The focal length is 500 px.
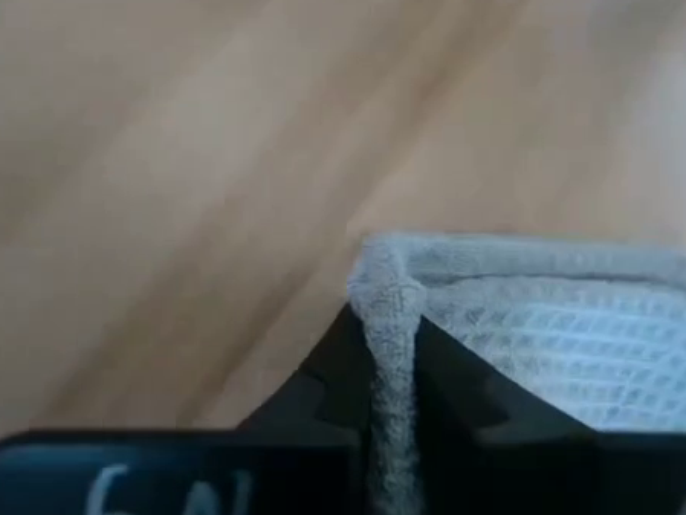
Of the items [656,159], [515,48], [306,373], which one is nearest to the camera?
[306,373]

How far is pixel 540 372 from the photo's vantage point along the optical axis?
12.6cm

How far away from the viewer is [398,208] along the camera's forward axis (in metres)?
0.116

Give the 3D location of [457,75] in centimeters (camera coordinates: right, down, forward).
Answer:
(2.8, -4.5, 12.3)

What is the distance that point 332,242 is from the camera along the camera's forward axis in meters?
0.106

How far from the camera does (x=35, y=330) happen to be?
7.8cm

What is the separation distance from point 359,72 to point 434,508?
84 mm

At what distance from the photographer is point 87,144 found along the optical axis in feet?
0.262

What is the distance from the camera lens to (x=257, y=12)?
94mm

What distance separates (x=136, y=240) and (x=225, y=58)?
1.47 inches

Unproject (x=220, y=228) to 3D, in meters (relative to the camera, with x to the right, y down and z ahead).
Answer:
(-0.023, -0.005, 0.093)

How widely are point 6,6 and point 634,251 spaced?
0.170 m

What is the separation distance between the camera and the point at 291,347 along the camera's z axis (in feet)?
0.336

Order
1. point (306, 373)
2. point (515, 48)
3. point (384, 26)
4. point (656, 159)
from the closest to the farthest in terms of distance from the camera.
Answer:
1. point (306, 373)
2. point (384, 26)
3. point (515, 48)
4. point (656, 159)

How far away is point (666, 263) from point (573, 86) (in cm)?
6.8

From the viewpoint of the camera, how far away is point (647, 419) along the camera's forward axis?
148 millimetres

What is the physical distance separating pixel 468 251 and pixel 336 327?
40 mm

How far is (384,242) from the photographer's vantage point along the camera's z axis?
0.109 meters

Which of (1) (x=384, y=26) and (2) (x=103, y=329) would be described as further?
(1) (x=384, y=26)

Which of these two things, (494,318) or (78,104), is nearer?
(78,104)

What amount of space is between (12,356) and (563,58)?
0.152m

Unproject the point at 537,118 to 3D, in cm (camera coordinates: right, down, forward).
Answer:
(5.4, -3.9, 14.0)

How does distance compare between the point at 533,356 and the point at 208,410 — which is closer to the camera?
the point at 208,410
